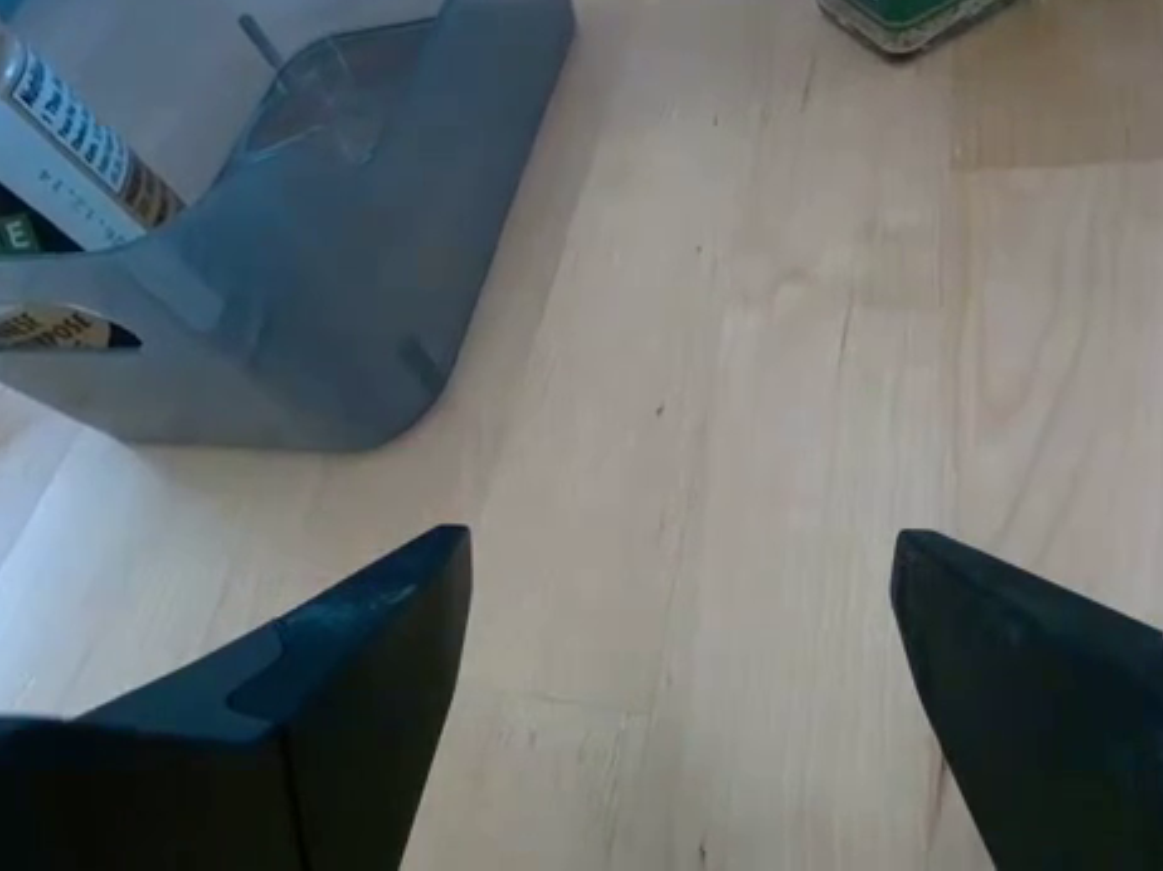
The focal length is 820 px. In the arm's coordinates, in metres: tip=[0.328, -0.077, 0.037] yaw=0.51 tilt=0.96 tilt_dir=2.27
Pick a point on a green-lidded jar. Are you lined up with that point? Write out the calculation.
Green-lidded jar: pixel (889, 11)
Going straight down, the gripper lands at: (715, 677)
Offset right in the picture ≈ 0.063 m
Offset up in the picture ≈ 0.160 m
Picture right, in the arm's axes = (cos(yaw), sin(yaw)) = (cos(0.51), sin(0.51)) = (0.873, 0.488)
Picture up, in the arm's axes = (-sin(yaw), cos(yaw)) = (-0.488, 0.873)
Move = offset right * picture right + offset up * picture up = 0.063 * (0.873, 0.488) + 0.160 * (-0.488, 0.873) = (-0.023, 0.170) m
Goal = tip + move = (0.328, -0.077) + (-0.023, 0.170) = (0.305, 0.093) m
Length of the move = sqrt((-0.023)^2 + 0.170^2) = 0.172 m
Lined up (within 0.02 m)? 0.172 >= 0.02, so no
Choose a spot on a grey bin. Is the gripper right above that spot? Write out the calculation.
Grey bin: pixel (295, 295)
Going straight down, the gripper lands at: (715, 677)
Offset right in the picture ≈ -0.069 m
Offset up in the picture ≈ 0.065 m
Picture right, in the arm's axes = (cos(yaw), sin(yaw)) = (cos(0.51), sin(0.51)) = (0.873, 0.488)
Picture up, in the arm's axes = (-sin(yaw), cos(yaw)) = (-0.488, 0.873)
Move = offset right * picture right + offset up * picture up = -0.069 * (0.873, 0.488) + 0.065 * (-0.488, 0.873) = (-0.092, 0.023) m
Goal = tip + move = (0.328, -0.077) + (-0.092, 0.023) = (0.236, -0.054) m
Length of the move = sqrt((-0.092)^2 + 0.023^2) = 0.095 m
Lined up (within 0.02 m)? 0.095 >= 0.02, so no
